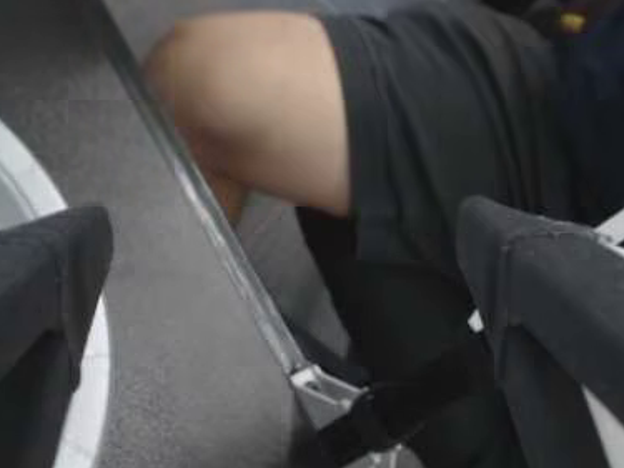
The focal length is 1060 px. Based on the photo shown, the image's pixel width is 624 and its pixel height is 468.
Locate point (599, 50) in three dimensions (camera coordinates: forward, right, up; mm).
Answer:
(739, 202, 129)

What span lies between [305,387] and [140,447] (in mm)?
88

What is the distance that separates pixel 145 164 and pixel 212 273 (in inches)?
2.31

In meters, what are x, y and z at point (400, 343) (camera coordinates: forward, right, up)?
(0.805, 0.066, -0.083)

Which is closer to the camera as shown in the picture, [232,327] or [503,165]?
[232,327]

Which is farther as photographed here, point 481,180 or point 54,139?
point 481,180

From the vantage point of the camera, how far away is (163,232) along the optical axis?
18.57 inches

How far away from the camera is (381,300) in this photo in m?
0.809

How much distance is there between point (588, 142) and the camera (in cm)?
73.5

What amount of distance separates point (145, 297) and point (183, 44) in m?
0.321

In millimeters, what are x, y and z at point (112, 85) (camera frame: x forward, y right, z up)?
(491, -93, 69)

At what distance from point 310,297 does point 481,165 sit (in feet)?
2.065

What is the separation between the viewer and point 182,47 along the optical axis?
2.387 feet

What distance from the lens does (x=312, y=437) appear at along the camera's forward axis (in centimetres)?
47.1

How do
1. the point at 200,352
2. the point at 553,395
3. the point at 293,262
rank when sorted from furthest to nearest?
the point at 293,262 → the point at 200,352 → the point at 553,395

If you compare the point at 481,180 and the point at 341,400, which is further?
the point at 481,180

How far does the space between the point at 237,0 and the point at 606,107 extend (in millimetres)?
938

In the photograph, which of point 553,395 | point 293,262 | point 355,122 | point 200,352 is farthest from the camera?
point 293,262

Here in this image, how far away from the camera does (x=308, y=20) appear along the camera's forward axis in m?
0.770

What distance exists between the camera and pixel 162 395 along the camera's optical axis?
434mm

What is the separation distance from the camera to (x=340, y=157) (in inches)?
29.54

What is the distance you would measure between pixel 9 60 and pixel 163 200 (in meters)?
0.091

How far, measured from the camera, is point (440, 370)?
1.395ft
